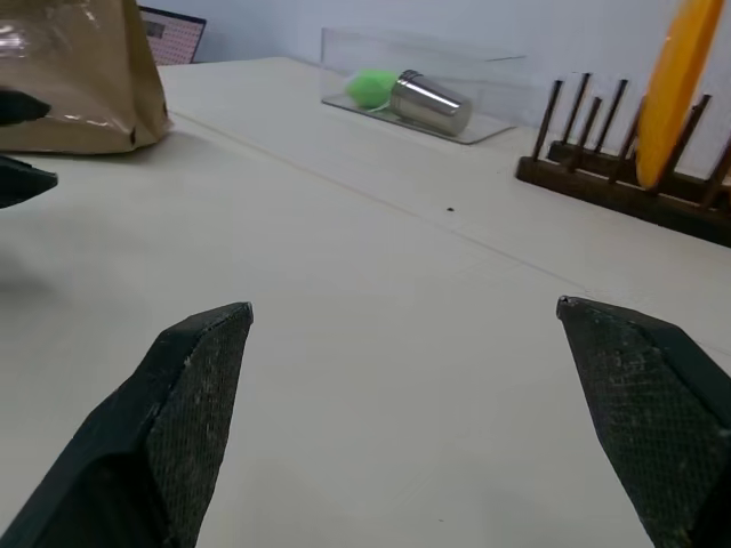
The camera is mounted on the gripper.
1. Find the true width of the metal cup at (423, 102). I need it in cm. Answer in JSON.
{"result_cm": 5}
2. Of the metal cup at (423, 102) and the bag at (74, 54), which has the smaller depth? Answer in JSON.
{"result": "bag"}
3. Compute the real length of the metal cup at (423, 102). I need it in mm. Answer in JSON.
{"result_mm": 104}
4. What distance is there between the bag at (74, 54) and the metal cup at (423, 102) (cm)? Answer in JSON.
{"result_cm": 36}
